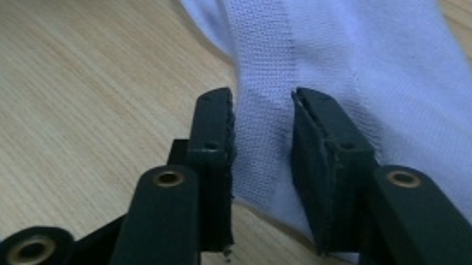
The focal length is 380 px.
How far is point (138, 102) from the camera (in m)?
0.123
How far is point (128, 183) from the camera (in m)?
0.113
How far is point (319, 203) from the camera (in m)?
0.076
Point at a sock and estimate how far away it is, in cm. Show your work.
Pixel: (322, 19)
Opposite edges: (238, 97), (449, 32)
Span in the image = sqrt((449 - 238)^2 + (97 - 32)^2) = 221 px
Real span ≈ 5.5 cm
Depth = focal length * real span / span in the image = 380 * 5.5 / 221 = 9.5 cm
